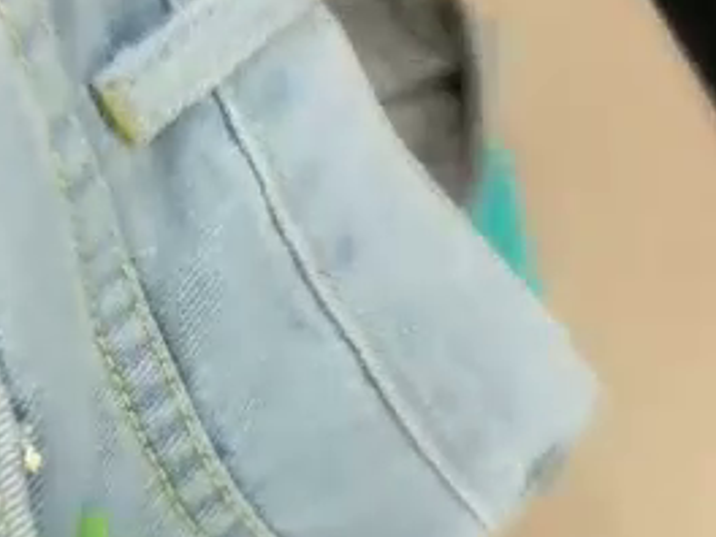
Of the light blue washed denim bottoms near (166,324) and the point at (50,334), which has the smaller depth?
The point at (50,334).
Work out how far the point at (215,532) is from the camera's viewpoint. Measure in centimeters.
15 centimetres.
Could you tell me how far apart the light blue washed denim bottoms near (166,324) and the point at (215,532) really are, in centimeters?
4 centimetres.
